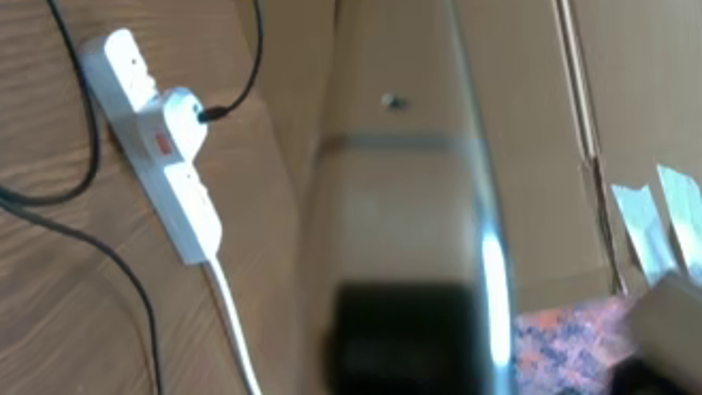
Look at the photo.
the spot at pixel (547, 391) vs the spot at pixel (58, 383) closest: spot at pixel (58, 383)
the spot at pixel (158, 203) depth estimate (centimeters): 59.5
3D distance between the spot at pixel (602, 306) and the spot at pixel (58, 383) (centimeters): 84.8
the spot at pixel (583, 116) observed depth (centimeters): 97.4
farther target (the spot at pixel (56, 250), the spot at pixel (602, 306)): spot at pixel (602, 306)
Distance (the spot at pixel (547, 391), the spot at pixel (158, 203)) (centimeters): 77.1
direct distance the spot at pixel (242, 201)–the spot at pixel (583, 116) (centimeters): 50.0
